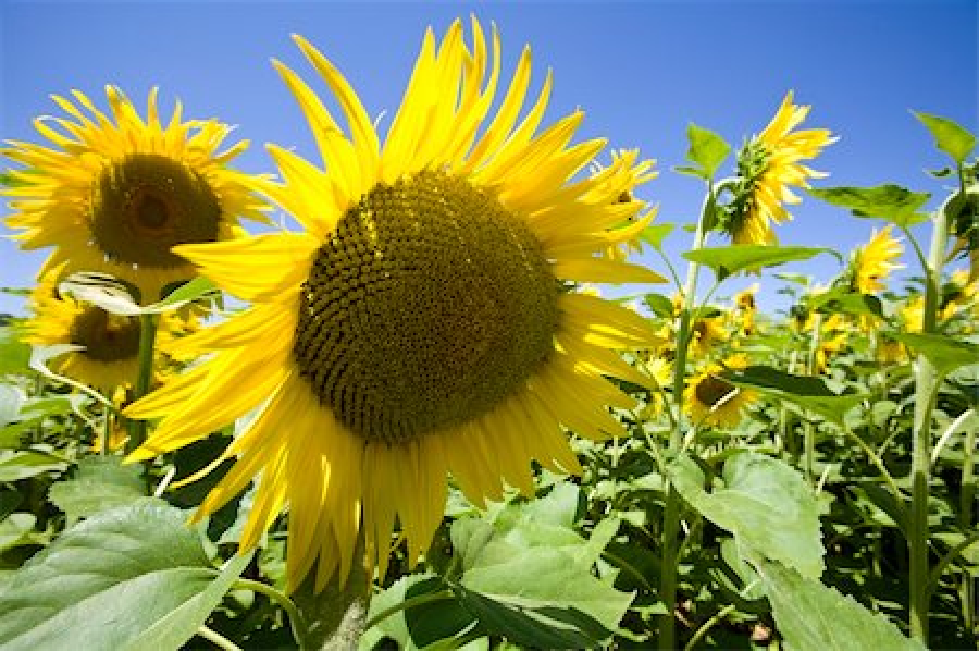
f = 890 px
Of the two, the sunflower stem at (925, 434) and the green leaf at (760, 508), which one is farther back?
That's the sunflower stem.
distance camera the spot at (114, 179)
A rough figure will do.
The depth is 1.2 metres.
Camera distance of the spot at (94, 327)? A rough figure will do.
Looks like 1.6 metres.
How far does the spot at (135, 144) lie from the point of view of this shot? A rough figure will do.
It's 1.3 metres away.
